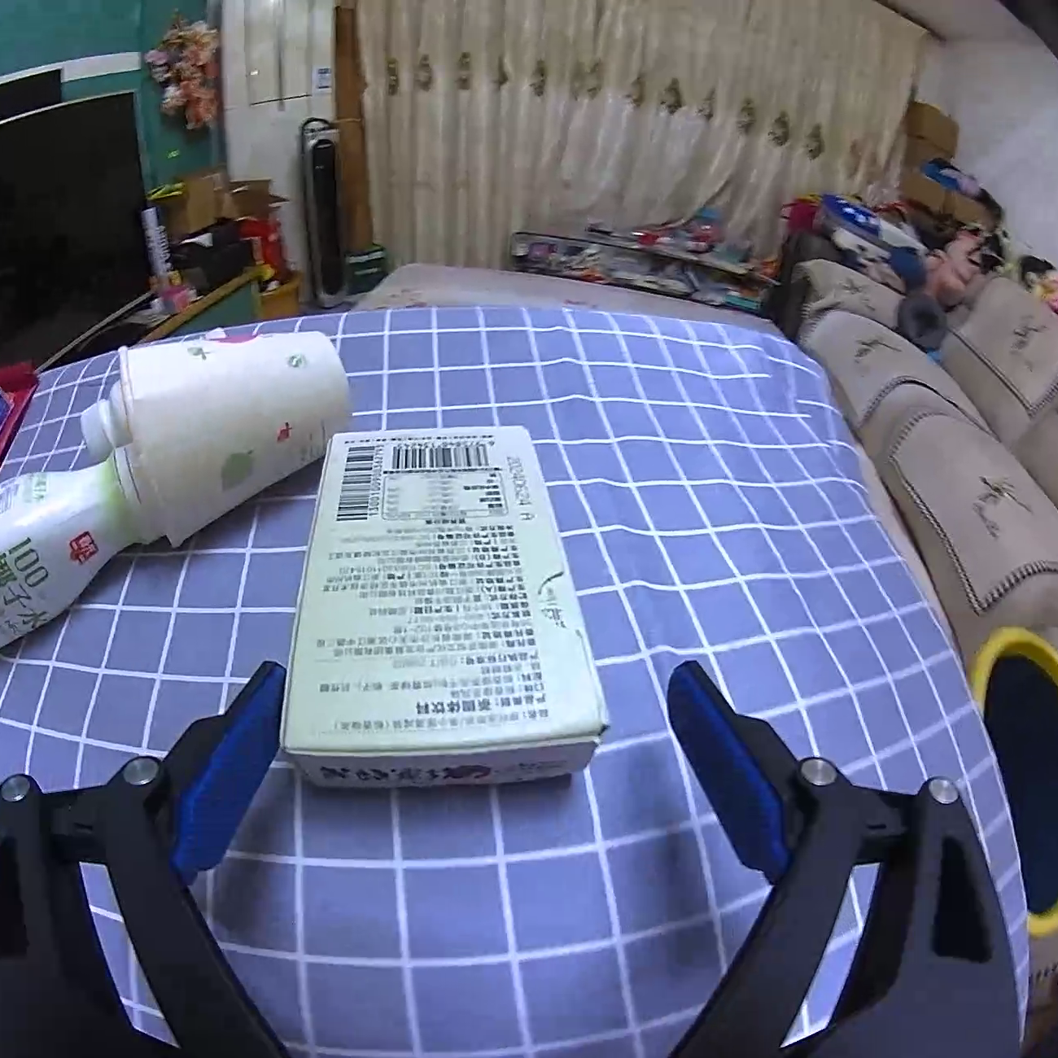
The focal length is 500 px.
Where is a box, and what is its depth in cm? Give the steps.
Position in the image: (440, 591)
Edge pixels: (296, 612), (578, 602)
Size in the image = √((578 − 296)² + (612 − 602)²) = 282 px
Actual size ≈ 7.3 cm
Depth = focal length × actual size / size in the image = 500 × 7.3 / 282 = 12.9 cm
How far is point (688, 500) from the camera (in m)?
0.204
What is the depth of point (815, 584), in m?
0.173
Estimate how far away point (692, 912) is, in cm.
9.6
